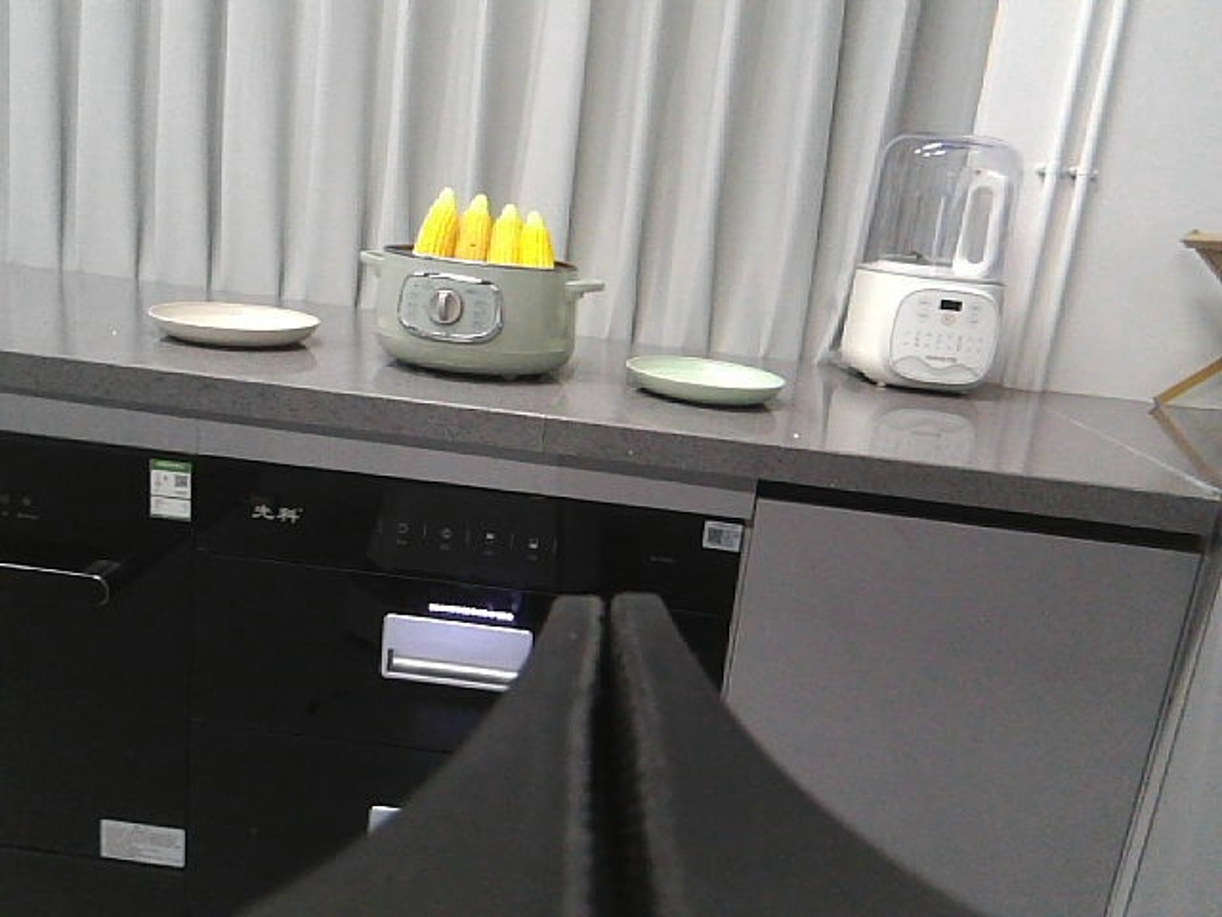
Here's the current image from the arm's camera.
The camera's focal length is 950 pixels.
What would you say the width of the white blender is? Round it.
Approx. 21 centimetres.
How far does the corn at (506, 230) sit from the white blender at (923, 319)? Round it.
Approx. 59 centimetres.
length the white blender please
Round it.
Approx. 36 centimetres.
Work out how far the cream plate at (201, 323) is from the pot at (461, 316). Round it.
Approx. 31 centimetres.
